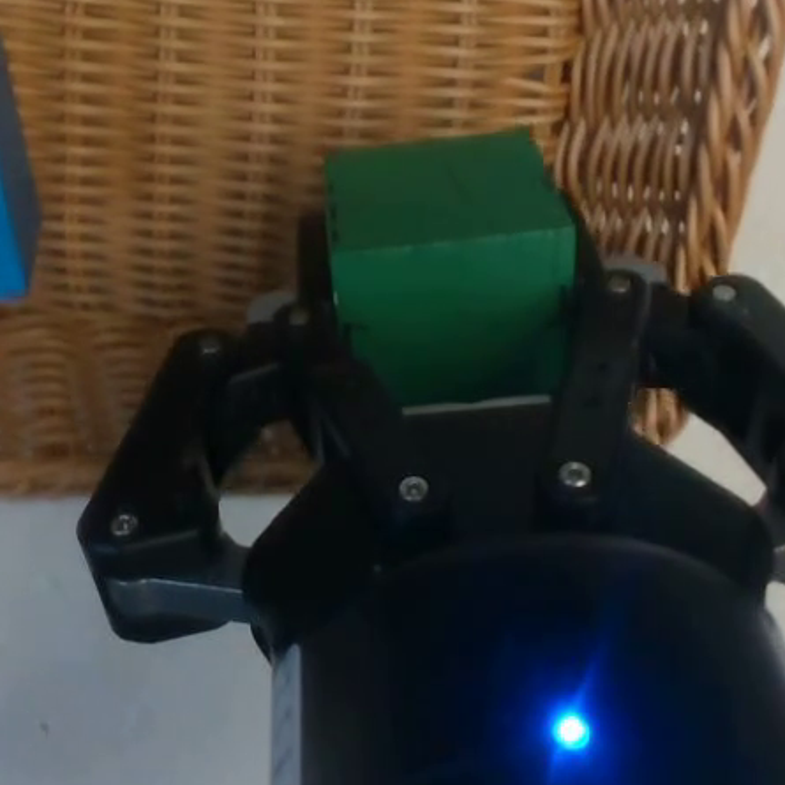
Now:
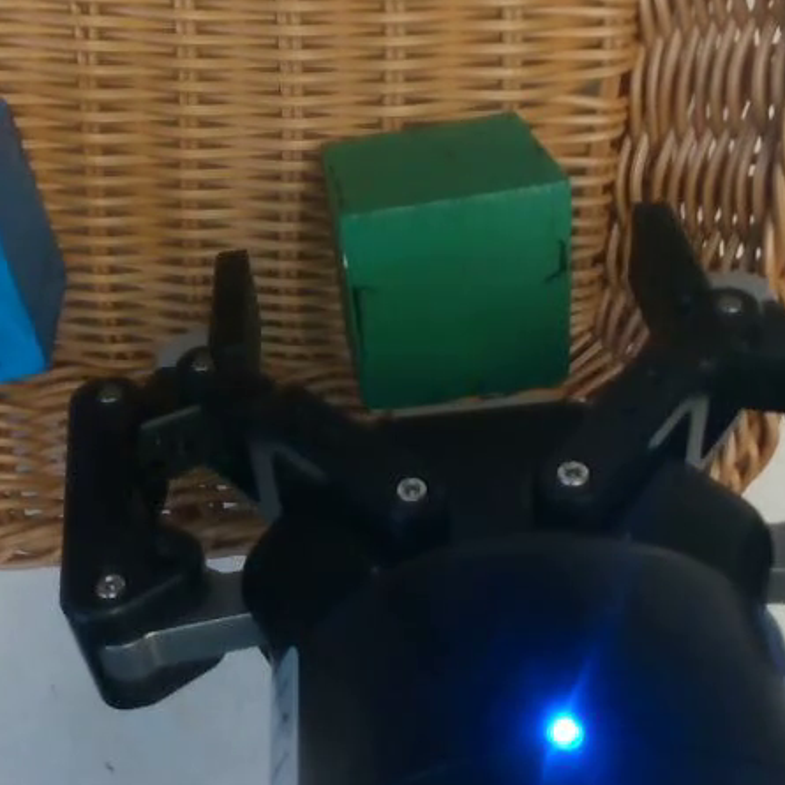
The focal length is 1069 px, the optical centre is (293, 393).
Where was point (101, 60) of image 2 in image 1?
[88, 12]
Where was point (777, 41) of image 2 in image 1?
[703, 31]
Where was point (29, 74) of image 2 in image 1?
[18, 21]
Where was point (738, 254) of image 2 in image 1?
[663, 229]
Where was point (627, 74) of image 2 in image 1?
[568, 63]
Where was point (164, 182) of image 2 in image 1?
[140, 135]
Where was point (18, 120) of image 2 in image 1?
[7, 63]
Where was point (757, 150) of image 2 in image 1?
[683, 132]
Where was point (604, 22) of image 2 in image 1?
[549, 11]
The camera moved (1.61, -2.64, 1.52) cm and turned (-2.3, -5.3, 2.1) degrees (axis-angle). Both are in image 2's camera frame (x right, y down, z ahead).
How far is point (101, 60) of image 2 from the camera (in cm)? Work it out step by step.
In image 1: (88, 12)
Lens distortion: small
Corrected for the turn = (88, 12) rotated by (2.3, 5.3, -2.1) degrees = (172, -25)
Parallax in y = -25 - 60 = -85 px
Pixels from centre = -25 - 393 = -418 px
Depth = (focal length * move down - pixels from centre * move ahead) / parallax = (1069 * (-2.64) - (-418) * 1.52) / (-85) = (-2822.16 - (-635.36)) / (-85) = -2186.8 / (-85) = 25.7 cm
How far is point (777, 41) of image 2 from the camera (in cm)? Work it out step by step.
In image 1: (703, 31)
Lens distortion: small
Corrected for the turn = (703, 31) rotated by (2.3, 5.3, -2.1) degrees = (813, -51)
Parallax in y = -51 - 41 = -92 px
Pixels from centre = -51 - 393 = -444 px
Depth = (focal length * move down - pixels from centre * move ahead) / parallax = (1069 * (-2.64) - (-444) * 1.52) / (-92) = (-2822.16 - (-674.88)) / (-92) = -2147.28 / (-92) = 23.3 cm
